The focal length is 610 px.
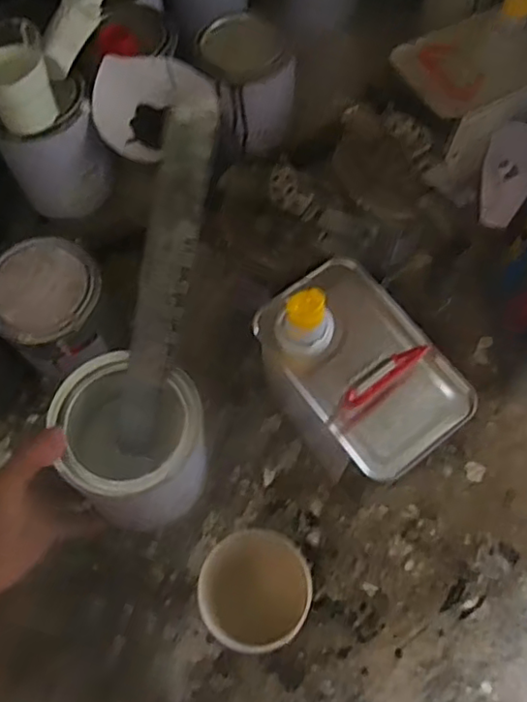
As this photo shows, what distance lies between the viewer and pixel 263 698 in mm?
563

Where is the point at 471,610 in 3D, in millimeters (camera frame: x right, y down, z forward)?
(192, 237, 583)

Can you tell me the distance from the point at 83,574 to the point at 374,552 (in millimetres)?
278

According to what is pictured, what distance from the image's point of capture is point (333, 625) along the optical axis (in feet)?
1.914

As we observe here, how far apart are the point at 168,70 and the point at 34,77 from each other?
0.142 m

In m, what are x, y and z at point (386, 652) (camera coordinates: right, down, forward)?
(0.111, 0.271, 0.577)

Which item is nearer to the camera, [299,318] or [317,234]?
[299,318]

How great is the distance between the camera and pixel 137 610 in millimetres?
590

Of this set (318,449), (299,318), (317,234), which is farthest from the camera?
(318,449)

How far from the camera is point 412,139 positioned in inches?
21.67

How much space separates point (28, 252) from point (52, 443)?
0.787 ft

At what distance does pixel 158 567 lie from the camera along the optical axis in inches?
23.64

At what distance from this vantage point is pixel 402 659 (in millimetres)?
574

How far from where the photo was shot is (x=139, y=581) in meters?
0.597

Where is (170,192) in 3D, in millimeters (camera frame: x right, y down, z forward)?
(-60, -103, 387)

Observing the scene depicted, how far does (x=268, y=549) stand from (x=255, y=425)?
0.413 feet

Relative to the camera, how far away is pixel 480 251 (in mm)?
596

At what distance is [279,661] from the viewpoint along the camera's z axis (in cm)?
57.2

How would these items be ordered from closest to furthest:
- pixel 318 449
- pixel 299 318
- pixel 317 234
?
pixel 299 318 → pixel 317 234 → pixel 318 449

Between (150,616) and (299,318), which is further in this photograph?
(150,616)

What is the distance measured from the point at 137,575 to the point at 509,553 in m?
0.356

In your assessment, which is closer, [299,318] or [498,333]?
[299,318]

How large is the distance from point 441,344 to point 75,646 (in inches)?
18.74
